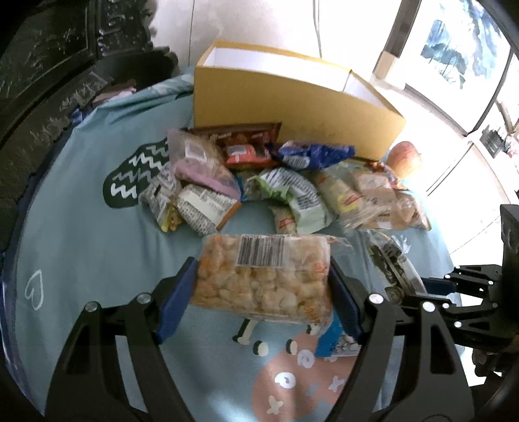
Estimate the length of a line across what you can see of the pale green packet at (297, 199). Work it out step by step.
True size ≈ 8.2 cm
Endpoints: (273, 169), (321, 229)
Size in pixels = √((321 − 273)² + (229 − 169)²) = 77 px
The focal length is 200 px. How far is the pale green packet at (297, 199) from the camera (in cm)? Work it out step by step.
Depth = focal length × true size ÷ size in pixels = 200 × 8.2 ÷ 77 = 21.3 cm
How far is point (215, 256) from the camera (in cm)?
11.1
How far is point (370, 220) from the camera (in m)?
0.19
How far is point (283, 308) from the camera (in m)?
0.09
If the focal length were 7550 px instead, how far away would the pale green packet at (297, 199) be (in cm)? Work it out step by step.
Depth = focal length × true size ÷ size in pixels = 7550 × 8.2 ÷ 77 = 804.0 cm
